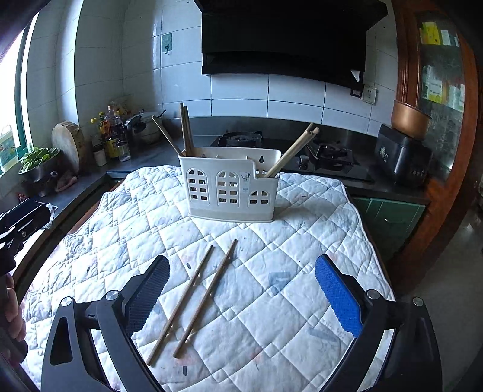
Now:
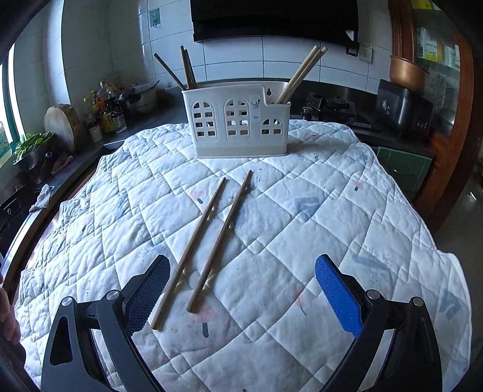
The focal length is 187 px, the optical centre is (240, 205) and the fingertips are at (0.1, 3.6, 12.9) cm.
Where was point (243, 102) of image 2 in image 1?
[234, 174]
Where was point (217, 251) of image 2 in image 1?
[198, 314]
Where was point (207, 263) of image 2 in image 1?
[190, 323]
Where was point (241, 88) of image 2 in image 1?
[233, 162]
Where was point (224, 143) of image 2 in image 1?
[215, 208]
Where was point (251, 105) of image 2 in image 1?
[241, 178]
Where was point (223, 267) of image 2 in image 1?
[202, 327]
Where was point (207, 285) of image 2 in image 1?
[189, 339]
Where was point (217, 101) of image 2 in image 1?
[210, 171]
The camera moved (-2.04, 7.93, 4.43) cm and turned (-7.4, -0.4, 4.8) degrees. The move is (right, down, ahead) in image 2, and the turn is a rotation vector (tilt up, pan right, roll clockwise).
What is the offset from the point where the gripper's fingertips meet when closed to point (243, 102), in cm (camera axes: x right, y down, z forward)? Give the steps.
Same point in image 1: (234, 174)
Lens distortion: too large to triangulate
Depth ≈ 28.4 cm
Right of the camera ≈ 0.5 cm
Down from the camera ≈ -17.7 cm
Offset = (right, down, depth) − fingertips = (0.5, -17.7, 28.4) − (0.1, 3.6, 12.9) = (0.4, -21.3, 15.5) cm
Between the fingers? no
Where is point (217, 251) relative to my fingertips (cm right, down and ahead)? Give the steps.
Same point in image 1: (198, 314)
Lens distortion: too large to triangulate
Depth ≈ 20.5 cm
Right of the camera ≈ -2.6 cm
Down from the camera ≈ 5.2 cm
Offset = (right, down, depth) − fingertips = (-2.6, 5.2, 20.5) − (0.1, 3.6, 12.9) = (-2.7, 1.6, 7.6) cm
Between the fingers? no
